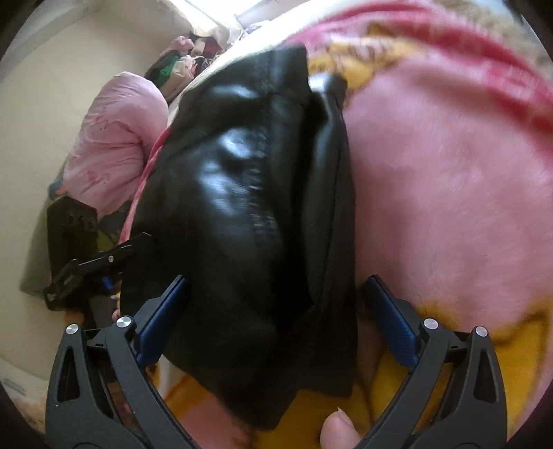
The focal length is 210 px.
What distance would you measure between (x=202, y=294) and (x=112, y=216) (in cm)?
85.9

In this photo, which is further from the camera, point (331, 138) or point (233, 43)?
point (233, 43)

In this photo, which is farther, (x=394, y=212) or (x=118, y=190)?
(x=118, y=190)

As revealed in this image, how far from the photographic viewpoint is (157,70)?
4.633ft

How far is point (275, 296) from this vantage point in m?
0.100

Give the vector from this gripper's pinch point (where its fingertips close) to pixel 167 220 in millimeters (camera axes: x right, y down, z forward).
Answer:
(-82, -36, 14)

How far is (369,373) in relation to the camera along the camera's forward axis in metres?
0.080

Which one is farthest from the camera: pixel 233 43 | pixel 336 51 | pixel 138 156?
pixel 233 43

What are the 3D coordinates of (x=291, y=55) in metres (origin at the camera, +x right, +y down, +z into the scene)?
(0.012, -0.132, 0.133)

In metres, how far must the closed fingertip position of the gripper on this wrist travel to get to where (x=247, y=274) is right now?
0.033

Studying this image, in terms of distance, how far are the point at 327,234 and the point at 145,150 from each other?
38.20 inches

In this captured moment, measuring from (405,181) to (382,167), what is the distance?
21mm

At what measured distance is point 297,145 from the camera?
12.0 cm

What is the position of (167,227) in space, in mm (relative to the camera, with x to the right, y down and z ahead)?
(-80, 5, 143)

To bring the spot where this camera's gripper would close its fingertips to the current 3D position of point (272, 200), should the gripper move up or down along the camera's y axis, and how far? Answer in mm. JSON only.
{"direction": "up", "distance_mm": 47}

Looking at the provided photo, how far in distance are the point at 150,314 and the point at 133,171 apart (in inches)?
34.94

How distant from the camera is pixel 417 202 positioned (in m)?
0.102

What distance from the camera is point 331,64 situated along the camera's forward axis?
0.733 ft

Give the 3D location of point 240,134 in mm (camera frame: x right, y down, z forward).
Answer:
(-25, -58, 136)

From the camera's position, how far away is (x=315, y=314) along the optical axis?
0.301ft

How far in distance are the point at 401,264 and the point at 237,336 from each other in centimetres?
9.2

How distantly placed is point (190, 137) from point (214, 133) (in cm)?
3.1

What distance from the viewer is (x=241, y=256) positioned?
0.103m

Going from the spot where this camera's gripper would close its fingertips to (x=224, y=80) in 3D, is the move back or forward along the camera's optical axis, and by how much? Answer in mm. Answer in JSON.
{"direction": "forward", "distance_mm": 29}

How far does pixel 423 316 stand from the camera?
77 millimetres

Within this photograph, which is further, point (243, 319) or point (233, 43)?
point (233, 43)

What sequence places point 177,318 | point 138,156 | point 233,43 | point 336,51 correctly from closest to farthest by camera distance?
point 177,318, point 336,51, point 138,156, point 233,43
